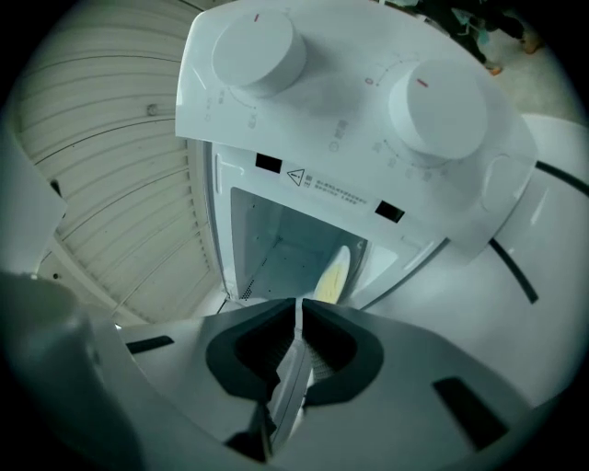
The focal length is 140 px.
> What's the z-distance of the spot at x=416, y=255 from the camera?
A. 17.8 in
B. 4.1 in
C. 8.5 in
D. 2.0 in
B. 4.1 in
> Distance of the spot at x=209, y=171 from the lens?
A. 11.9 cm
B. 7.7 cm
A. 11.9 cm
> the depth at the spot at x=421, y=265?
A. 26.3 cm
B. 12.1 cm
B. 12.1 cm
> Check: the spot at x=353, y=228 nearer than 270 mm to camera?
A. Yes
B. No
A. Yes
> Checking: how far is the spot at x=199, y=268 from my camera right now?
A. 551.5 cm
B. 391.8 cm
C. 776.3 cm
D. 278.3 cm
D. 278.3 cm
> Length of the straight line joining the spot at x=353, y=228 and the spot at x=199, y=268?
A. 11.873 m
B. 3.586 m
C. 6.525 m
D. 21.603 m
B. 3.586 m
